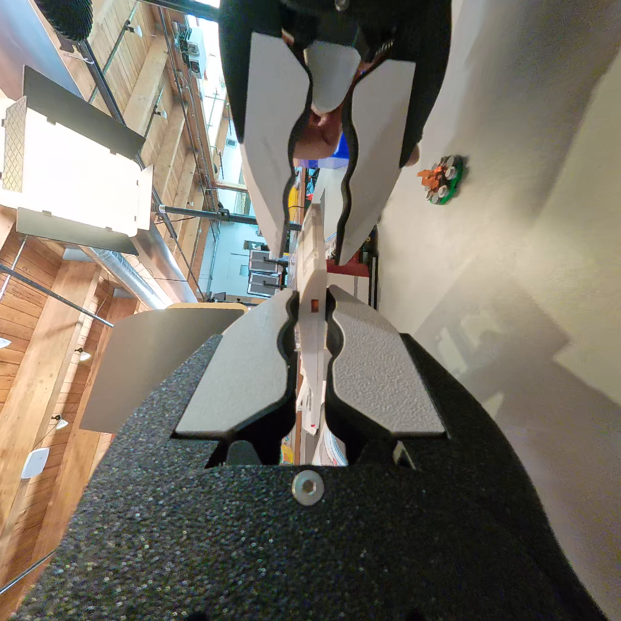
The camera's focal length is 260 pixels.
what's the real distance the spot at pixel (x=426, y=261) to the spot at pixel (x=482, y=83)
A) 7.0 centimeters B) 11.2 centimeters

B

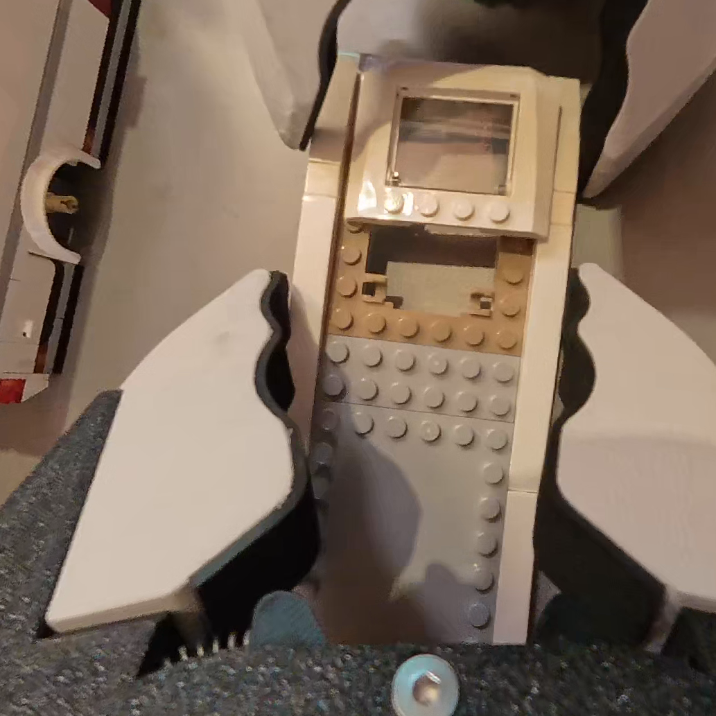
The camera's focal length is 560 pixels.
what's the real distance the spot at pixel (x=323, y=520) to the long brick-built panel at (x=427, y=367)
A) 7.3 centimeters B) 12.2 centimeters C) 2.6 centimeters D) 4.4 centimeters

D

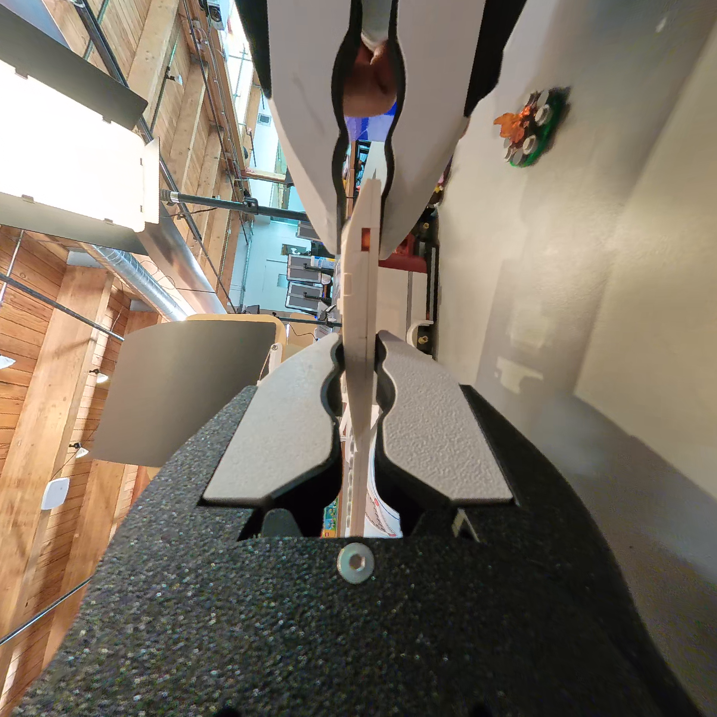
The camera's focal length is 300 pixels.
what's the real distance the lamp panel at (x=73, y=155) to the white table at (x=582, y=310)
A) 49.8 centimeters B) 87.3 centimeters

B

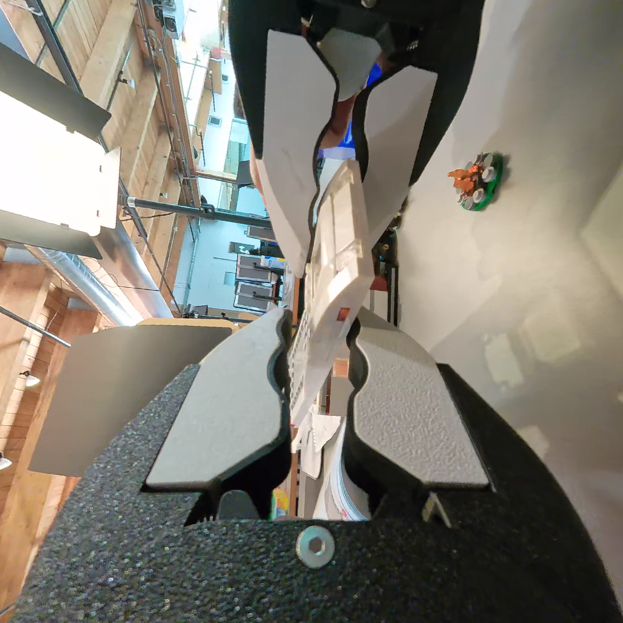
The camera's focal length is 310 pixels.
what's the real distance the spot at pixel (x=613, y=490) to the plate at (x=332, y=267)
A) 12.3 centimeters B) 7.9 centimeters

A

